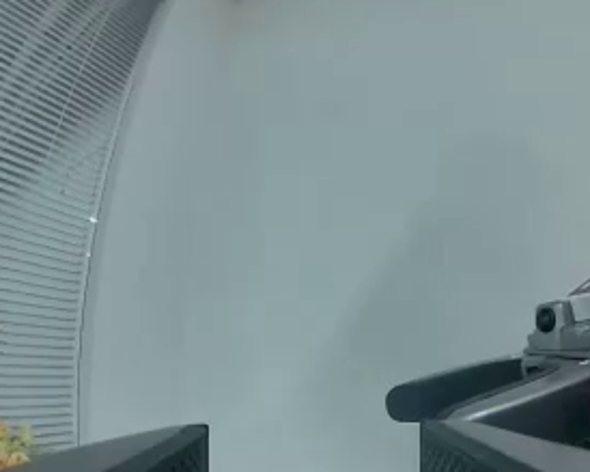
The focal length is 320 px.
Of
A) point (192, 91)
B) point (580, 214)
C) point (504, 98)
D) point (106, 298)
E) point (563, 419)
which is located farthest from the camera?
point (192, 91)

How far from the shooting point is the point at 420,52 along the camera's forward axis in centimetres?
76.7

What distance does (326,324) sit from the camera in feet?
2.328

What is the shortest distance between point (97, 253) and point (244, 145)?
1.732 ft

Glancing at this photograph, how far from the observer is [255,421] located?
0.742 m

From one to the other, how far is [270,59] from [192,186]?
514 mm

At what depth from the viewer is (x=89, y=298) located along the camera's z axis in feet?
2.482

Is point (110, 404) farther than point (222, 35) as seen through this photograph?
No

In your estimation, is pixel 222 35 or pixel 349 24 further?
pixel 222 35

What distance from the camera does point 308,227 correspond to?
80.4 cm

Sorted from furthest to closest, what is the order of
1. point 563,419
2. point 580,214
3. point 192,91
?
point 192,91 → point 580,214 → point 563,419

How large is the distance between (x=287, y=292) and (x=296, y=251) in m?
0.104

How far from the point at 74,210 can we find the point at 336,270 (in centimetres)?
67.8

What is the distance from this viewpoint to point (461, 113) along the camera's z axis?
666 millimetres

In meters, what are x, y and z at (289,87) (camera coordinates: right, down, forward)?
(-0.022, -0.465, 0.982)

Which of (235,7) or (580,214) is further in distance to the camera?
(235,7)

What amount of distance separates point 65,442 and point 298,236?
0.783 m

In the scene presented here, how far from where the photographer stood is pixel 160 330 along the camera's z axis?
2.976 ft

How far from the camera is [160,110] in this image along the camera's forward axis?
1.016 meters

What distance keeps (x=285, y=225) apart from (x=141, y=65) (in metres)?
0.714

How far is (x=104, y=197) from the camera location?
2.736 ft

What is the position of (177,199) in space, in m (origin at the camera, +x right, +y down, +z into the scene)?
(-0.378, -0.121, 1.034)

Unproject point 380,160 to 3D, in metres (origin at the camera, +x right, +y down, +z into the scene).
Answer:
(0.198, -0.181, 0.746)
